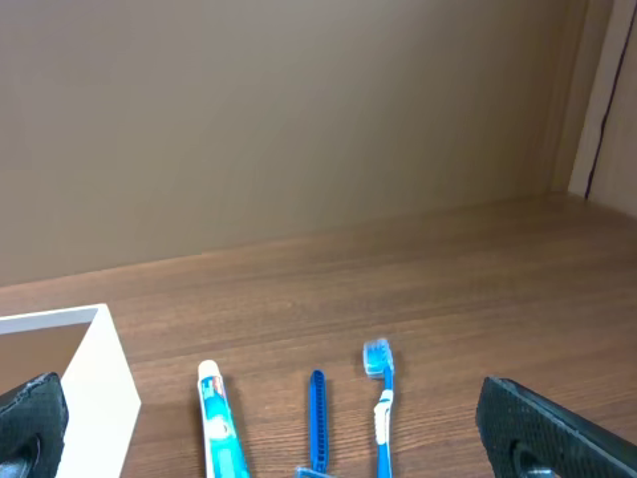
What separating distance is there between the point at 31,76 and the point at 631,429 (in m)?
0.650

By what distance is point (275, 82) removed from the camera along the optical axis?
54.5cm

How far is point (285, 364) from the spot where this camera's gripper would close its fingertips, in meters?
0.305

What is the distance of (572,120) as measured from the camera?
2.234ft

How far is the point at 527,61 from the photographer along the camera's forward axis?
2.038 ft

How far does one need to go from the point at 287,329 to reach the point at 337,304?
66mm

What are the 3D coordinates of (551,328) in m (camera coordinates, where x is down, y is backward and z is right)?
(0.082, -0.412, 0.213)

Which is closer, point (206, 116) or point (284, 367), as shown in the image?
point (284, 367)

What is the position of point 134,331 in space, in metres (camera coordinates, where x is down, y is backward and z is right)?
(0.100, -0.452, -0.200)

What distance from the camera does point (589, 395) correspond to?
1.109 ft

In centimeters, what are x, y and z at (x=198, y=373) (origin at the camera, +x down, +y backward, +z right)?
(12.3, -38.4, -11.0)

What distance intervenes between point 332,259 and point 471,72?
0.322 meters

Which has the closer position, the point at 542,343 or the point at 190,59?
the point at 542,343

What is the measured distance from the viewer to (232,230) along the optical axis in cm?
61.6

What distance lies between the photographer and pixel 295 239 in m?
0.633

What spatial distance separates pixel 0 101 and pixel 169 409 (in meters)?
0.411

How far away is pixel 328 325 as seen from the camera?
437 millimetres

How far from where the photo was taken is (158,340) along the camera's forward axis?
434 mm

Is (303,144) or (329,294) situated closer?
(329,294)

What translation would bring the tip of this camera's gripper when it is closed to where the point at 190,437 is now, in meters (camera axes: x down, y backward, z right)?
(0.117, -0.225, -0.089)

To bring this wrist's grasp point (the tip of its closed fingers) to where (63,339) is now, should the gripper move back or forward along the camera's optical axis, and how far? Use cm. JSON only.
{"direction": "forward", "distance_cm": 20.7}

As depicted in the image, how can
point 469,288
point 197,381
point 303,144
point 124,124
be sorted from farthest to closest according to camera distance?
point 303,144 > point 124,124 > point 469,288 > point 197,381

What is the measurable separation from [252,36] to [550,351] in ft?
1.507

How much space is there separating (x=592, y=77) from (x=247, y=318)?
0.607 meters

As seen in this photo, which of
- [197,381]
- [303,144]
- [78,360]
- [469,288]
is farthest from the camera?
[303,144]

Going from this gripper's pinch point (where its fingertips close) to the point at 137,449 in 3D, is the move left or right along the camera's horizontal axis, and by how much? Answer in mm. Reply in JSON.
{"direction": "left", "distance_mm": 128}

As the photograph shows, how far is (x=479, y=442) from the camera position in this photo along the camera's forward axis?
0.998 ft
